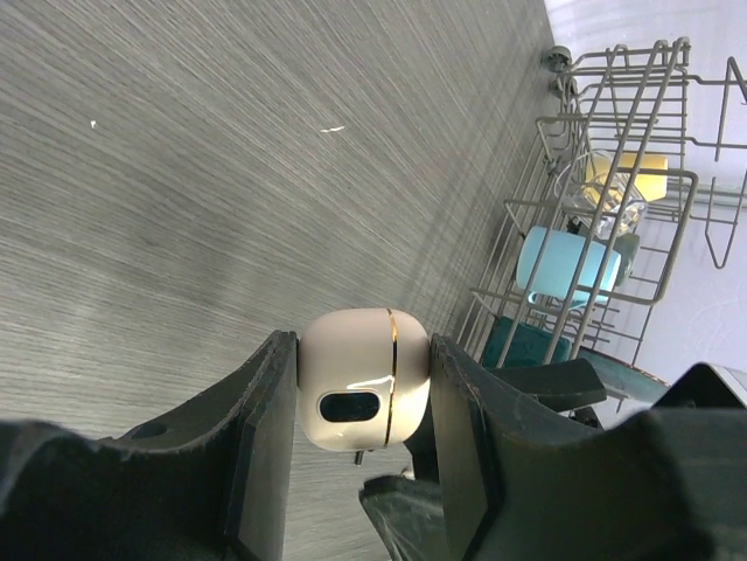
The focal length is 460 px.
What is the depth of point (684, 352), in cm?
78.3
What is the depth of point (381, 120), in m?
0.36
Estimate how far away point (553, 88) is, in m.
0.62
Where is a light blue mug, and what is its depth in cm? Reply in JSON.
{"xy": [564, 248], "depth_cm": 53.3}
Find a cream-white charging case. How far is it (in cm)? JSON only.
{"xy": [364, 385], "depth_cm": 14.2}
